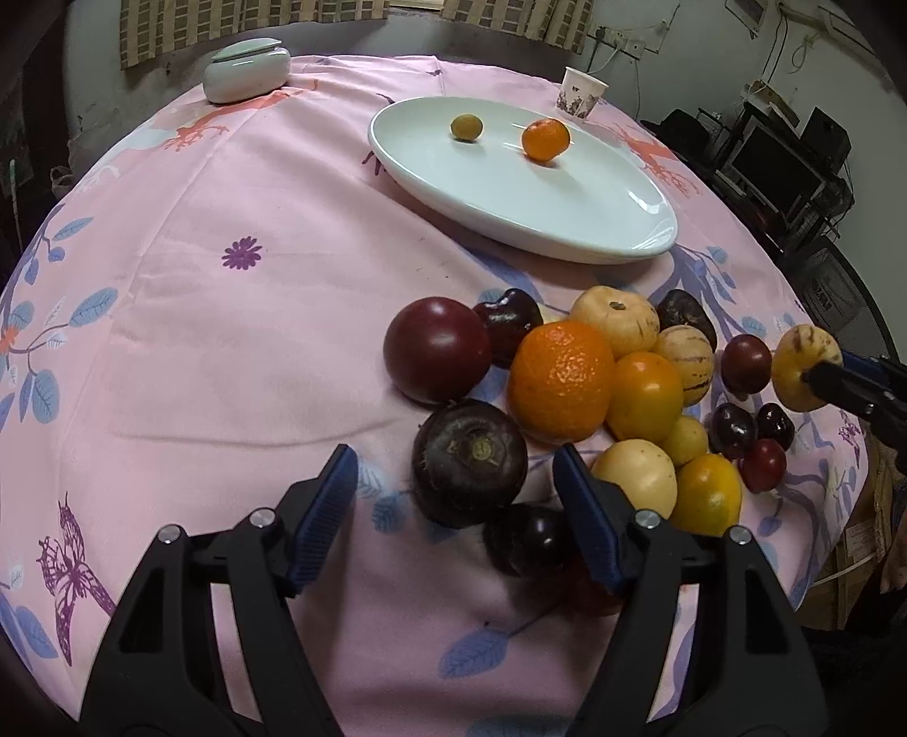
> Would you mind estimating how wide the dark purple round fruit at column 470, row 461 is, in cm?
~3.8 cm
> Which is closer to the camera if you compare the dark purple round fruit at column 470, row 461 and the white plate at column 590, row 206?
The dark purple round fruit
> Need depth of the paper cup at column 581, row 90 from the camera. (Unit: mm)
~381 mm
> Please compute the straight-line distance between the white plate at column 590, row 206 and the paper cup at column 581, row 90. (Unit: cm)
~31.6 cm
